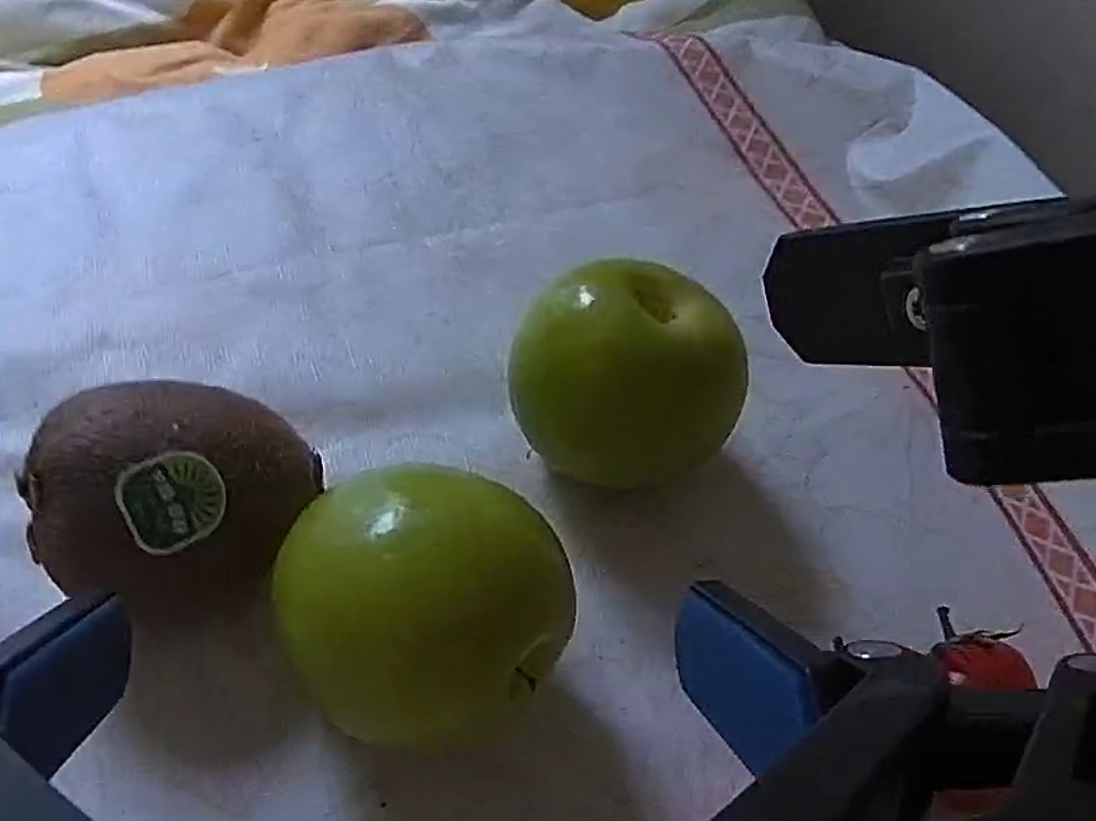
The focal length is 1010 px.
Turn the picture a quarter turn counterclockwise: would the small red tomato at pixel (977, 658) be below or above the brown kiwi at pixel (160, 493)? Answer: above
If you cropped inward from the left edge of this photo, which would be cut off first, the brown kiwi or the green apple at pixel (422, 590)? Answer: the brown kiwi
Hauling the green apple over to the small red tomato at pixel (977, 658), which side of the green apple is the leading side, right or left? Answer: right
